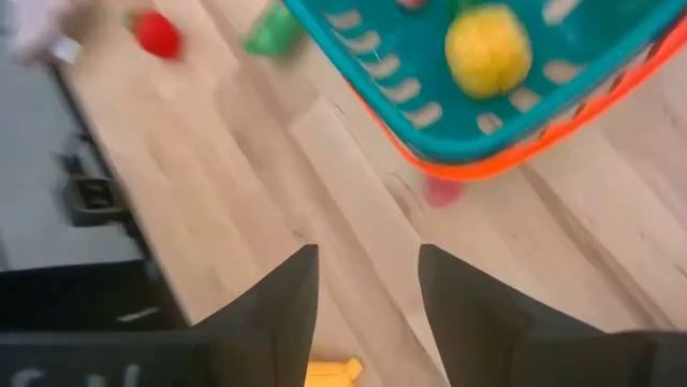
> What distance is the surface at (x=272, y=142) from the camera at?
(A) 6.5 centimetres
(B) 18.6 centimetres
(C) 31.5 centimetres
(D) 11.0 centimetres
(C) 31.5 centimetres
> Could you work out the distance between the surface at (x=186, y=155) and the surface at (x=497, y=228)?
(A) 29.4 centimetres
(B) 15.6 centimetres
(A) 29.4 centimetres
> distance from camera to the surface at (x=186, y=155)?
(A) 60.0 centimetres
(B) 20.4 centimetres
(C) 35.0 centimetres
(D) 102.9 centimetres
(C) 35.0 centimetres
